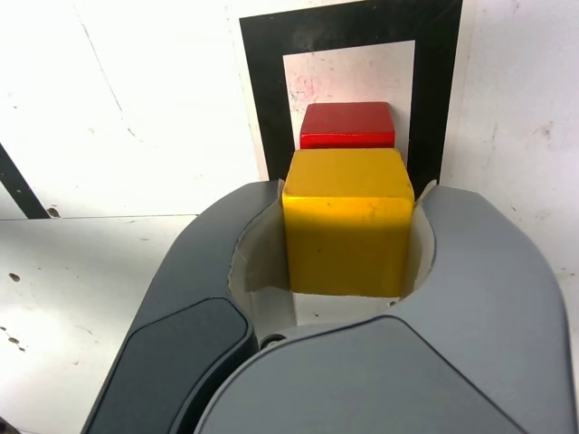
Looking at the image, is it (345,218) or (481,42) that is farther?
(481,42)

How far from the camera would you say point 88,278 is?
0.293 metres

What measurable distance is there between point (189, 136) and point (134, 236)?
9.8 centimetres

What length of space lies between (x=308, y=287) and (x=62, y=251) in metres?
0.242

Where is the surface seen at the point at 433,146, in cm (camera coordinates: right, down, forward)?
(7.8, -3.7, 18.6)

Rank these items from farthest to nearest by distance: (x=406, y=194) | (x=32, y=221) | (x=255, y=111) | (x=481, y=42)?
(x=32, y=221) > (x=255, y=111) > (x=481, y=42) > (x=406, y=194)

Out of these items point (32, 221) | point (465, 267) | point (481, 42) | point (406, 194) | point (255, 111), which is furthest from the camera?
point (32, 221)

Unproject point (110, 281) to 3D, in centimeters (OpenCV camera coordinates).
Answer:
(-14.6, 5.3, 29.2)

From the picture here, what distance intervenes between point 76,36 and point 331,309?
23.8 cm

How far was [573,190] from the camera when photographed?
0.190 meters

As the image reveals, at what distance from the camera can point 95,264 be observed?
0.921ft

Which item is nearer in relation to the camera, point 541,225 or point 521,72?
point 521,72

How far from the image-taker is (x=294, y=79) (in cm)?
17.5

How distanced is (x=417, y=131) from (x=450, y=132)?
0.055 feet

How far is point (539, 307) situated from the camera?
62 mm

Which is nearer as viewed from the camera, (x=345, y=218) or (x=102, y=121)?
(x=345, y=218)

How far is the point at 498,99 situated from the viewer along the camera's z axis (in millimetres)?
168

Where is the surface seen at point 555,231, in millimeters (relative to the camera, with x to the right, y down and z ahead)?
(159, 8, 207)

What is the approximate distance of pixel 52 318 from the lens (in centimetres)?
33.9

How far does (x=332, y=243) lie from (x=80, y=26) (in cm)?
16.8

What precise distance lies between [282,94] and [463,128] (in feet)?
0.308

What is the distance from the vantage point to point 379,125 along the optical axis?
14.7 centimetres

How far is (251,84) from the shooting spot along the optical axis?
0.180m
